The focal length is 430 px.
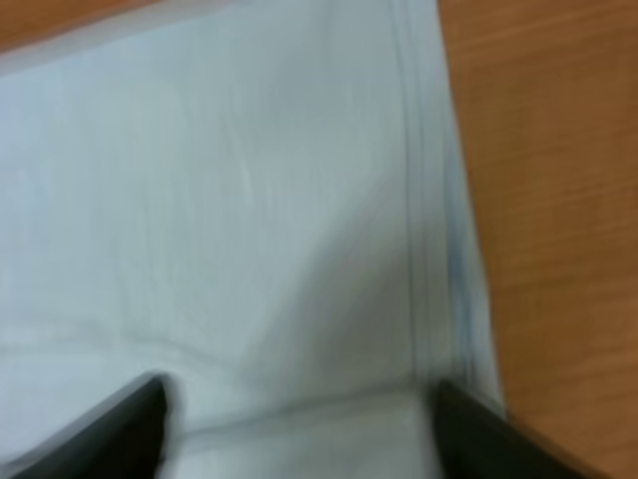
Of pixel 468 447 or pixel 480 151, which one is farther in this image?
pixel 480 151

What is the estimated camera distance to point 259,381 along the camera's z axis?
19.6 centimetres

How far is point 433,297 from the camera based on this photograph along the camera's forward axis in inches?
7.35

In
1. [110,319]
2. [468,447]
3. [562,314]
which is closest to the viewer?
[468,447]

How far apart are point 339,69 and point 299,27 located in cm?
2.6

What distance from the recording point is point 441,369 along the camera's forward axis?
18.7cm

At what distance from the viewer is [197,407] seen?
0.199 metres

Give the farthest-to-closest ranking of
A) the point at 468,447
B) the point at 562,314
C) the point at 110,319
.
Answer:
the point at 110,319, the point at 562,314, the point at 468,447

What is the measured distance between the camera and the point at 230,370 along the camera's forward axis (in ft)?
0.647

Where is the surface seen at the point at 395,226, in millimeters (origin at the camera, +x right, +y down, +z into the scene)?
(33, -5, 187)

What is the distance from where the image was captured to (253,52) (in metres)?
0.192

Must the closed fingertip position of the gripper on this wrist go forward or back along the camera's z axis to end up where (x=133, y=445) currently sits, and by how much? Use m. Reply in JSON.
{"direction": "back", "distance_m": 0.018}

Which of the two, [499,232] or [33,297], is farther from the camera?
[33,297]

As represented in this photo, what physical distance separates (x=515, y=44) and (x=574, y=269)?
0.314 feet

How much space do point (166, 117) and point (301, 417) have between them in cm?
15.0

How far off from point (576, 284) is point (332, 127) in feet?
0.395

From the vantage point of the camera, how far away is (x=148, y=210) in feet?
0.653

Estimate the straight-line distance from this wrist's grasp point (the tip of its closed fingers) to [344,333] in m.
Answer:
0.098

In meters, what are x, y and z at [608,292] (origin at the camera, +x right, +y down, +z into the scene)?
(0.117, 0.021, 0.180)

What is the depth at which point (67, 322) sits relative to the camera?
20.5cm

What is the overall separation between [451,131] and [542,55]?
47mm

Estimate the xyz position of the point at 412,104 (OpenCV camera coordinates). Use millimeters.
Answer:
(40, -58, 185)

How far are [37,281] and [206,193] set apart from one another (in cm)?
9.8

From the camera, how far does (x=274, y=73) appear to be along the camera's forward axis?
191 millimetres

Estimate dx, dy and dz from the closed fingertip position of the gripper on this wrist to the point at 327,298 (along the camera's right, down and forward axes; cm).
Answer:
(0.8, -0.8, 9.7)

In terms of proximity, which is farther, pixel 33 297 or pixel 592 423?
pixel 33 297

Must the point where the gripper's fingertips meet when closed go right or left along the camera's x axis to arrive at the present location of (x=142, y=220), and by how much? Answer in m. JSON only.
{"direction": "left", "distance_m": 0.078}
